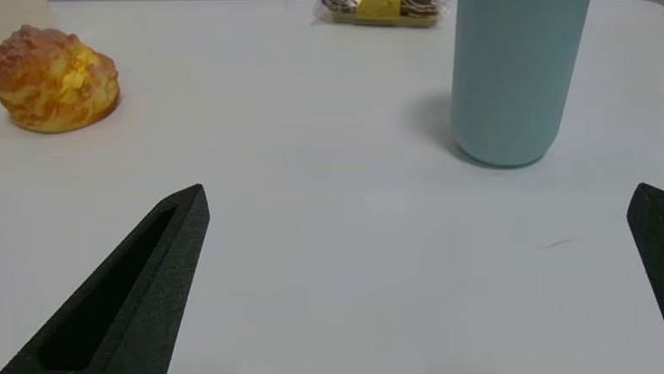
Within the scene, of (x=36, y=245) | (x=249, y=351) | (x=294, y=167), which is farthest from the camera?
(x=294, y=167)

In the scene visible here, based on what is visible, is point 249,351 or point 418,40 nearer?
point 249,351

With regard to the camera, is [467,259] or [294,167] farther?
[294,167]

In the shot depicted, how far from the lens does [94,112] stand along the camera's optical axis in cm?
40.4

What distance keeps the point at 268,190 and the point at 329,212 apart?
4.2 cm

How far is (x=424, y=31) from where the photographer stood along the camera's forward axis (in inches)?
20.83

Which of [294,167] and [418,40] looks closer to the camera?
[294,167]

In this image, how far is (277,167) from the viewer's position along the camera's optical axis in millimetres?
347

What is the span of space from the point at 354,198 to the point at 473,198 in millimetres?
67

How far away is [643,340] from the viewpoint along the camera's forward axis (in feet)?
0.72

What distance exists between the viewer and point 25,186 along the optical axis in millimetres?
346

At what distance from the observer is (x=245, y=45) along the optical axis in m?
0.52

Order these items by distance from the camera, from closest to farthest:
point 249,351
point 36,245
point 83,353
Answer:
point 83,353
point 249,351
point 36,245

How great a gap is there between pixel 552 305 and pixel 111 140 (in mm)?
300

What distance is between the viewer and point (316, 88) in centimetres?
43.7

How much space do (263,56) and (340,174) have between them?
200 millimetres

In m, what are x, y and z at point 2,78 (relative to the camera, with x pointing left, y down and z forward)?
(0.215, -0.070, 0.381)

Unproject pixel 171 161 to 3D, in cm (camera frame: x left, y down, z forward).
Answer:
(10.1, -1.6, 36.0)

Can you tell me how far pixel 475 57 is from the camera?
11.92 inches

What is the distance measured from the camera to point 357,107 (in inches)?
16.01

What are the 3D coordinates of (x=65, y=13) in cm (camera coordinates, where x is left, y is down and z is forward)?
(28.2, -18.4, 62.0)

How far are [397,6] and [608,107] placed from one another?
222 millimetres

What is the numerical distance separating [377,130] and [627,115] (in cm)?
17.8
